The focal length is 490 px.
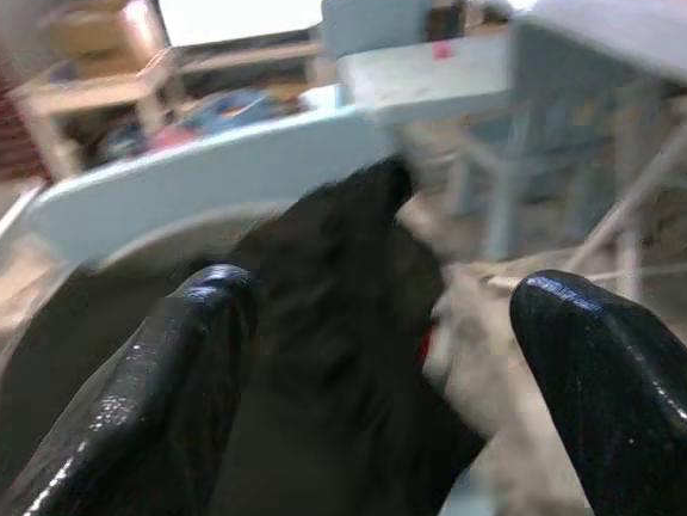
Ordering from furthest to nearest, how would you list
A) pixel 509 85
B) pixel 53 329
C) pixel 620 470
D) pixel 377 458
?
pixel 509 85, pixel 53 329, pixel 377 458, pixel 620 470

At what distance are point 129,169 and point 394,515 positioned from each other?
1.308 feet

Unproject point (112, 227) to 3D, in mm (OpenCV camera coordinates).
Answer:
(-226, -30, 481)

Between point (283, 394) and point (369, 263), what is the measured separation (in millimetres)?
130

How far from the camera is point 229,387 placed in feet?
0.279

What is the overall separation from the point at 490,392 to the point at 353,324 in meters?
0.746

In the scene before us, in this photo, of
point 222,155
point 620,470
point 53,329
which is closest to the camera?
point 620,470

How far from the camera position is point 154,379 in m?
0.062

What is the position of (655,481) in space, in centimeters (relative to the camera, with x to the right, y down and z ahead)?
(4.0, 2.8, 6.0)

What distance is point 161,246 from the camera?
480 millimetres

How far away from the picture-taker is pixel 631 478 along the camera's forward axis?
6.4 cm

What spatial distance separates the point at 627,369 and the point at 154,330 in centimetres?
6.7

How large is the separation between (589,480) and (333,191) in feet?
1.302

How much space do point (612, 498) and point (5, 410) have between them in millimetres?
373

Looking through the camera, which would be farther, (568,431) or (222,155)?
(222,155)

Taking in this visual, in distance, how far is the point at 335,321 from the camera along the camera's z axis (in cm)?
32.0

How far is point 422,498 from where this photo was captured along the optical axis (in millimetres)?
245

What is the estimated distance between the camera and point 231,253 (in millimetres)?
427

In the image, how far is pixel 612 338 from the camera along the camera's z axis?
0.225 ft

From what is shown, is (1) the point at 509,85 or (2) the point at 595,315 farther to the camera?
(1) the point at 509,85

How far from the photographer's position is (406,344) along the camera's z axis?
31.1 centimetres

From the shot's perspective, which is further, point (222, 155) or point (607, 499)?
point (222, 155)

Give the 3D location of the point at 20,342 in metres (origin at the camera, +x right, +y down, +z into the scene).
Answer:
(-0.245, 0.064, 0.374)
